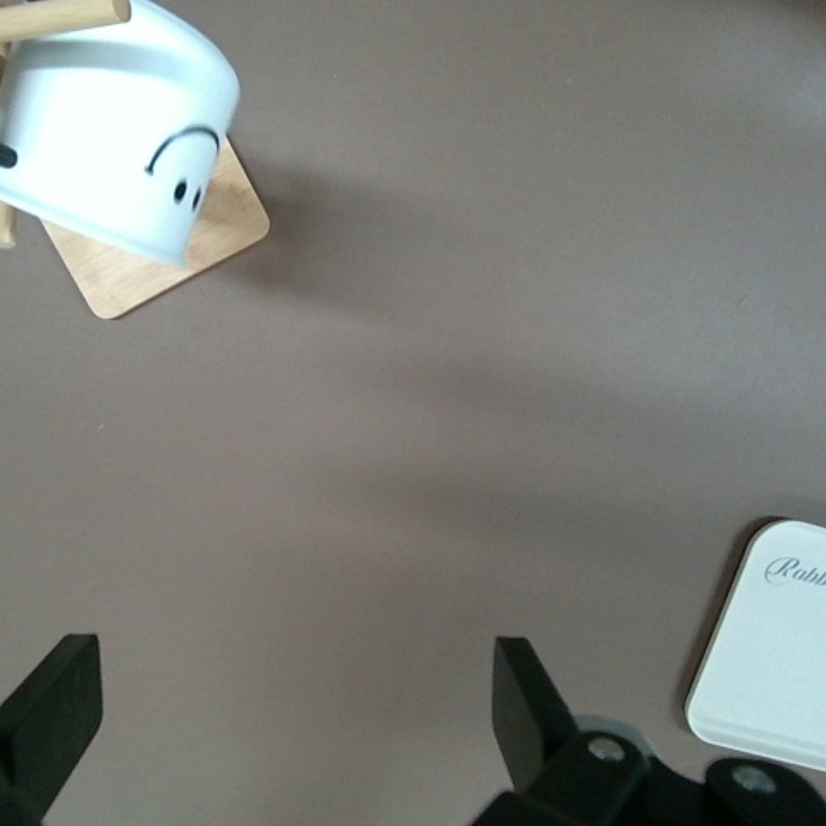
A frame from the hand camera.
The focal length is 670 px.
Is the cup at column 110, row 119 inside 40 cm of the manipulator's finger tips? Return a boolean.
True
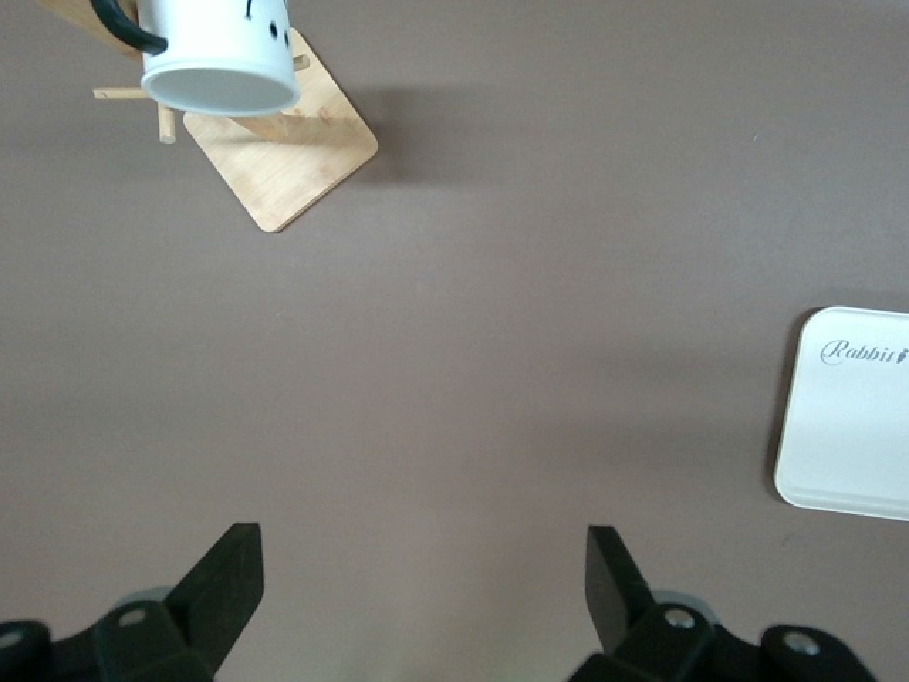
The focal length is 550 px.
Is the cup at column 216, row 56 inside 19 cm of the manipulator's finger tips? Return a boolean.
False
